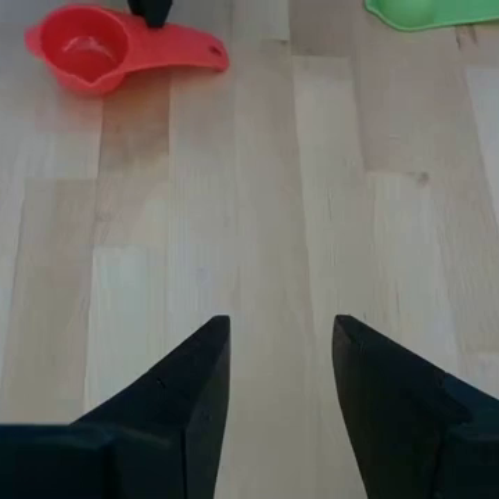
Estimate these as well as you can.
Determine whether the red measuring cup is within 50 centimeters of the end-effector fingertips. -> Yes
